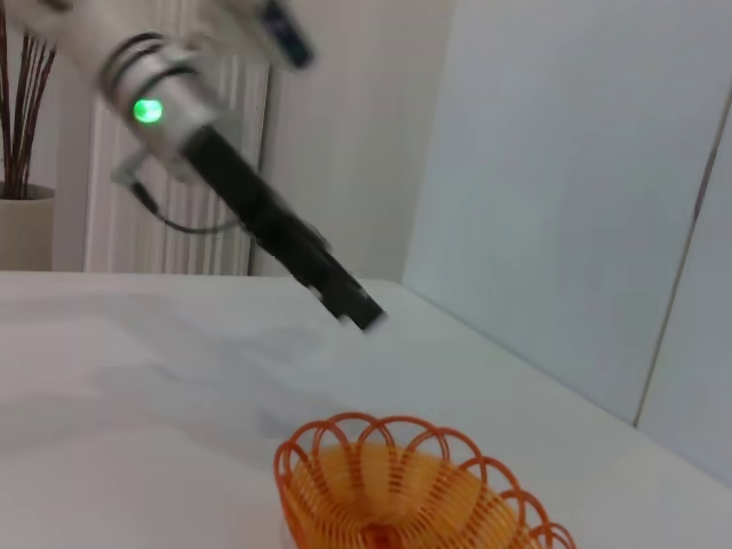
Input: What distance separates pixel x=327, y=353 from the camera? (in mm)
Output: 630 mm
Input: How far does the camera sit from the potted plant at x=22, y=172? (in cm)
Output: 193.8 cm
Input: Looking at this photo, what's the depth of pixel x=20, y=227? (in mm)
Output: 1800 mm
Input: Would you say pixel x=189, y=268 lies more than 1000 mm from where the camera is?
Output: Yes
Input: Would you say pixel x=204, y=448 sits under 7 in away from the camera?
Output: No
